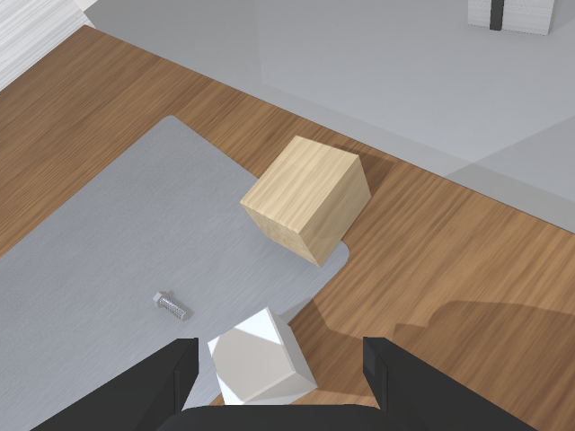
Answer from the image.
The actual distance between the bolt at [170, 305] and the spot at [39, 374] is close to 110 mm.
The actual distance between the spot at [555, 141] and the spot at [429, 134] is close to 387 mm.
The actual distance between the spot at [25, 328] and the block at [260, 363] is close to 222 mm.
The actual distance between the spot at [189, 180] and the spot at [331, 171] is close to 151 mm.
The picture puts the bolt at [170, 305] at a depth of 240 mm.
The estimated depth of the block at [260, 363] from the camera is 170 mm.
From the viewpoint of this photo, the spot at [429, 134] is 1413 mm away.
The spot at [186, 64] sits 2411 mm from the camera.
